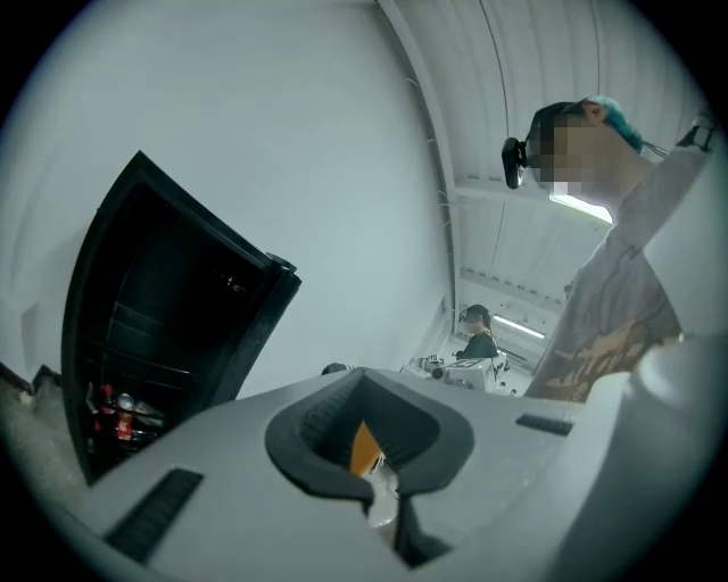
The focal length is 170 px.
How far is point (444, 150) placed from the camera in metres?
1.23

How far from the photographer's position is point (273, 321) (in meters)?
0.35

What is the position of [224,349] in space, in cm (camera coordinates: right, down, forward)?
(-30.0, 13.0, 30.1)

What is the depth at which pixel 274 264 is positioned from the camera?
34.2 centimetres

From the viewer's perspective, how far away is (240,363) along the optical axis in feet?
1.03

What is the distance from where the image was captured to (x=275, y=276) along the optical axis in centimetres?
34.1

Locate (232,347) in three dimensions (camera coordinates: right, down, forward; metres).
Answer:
(-0.283, 0.125, 0.308)

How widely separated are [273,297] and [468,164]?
2.02m

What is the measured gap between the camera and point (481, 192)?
1.36m

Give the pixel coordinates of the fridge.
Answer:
(171, 340)

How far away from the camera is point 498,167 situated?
116.3cm

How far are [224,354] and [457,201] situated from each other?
7.391 ft

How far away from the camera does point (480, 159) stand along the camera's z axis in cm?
121.4
